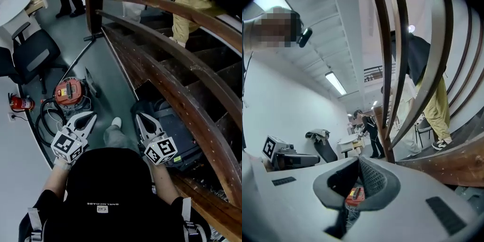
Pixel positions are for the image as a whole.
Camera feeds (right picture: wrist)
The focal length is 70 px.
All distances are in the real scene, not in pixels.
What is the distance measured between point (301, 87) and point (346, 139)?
5.707 feet

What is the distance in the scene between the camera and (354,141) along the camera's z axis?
197.2 cm

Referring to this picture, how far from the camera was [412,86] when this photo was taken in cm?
315.4

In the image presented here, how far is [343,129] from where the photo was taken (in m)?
2.975

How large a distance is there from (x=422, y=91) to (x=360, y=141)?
180.6 centimetres

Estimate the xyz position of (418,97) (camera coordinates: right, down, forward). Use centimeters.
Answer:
(25.6, -10.9, 27.6)

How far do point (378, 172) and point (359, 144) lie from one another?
6.084ft

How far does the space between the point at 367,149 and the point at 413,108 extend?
2842mm

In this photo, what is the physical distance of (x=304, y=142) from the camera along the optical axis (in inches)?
36.27

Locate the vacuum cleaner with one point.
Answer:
[353,194]

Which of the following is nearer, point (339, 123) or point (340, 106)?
point (339, 123)

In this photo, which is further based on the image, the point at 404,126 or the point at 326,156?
the point at 326,156

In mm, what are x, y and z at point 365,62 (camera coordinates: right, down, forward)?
(194, -2993, 3032)

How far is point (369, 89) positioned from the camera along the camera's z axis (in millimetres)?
3272

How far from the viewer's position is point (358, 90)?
10.169 feet

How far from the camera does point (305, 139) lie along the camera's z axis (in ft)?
3.194

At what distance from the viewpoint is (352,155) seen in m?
1.749

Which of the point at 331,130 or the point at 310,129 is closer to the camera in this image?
the point at 310,129
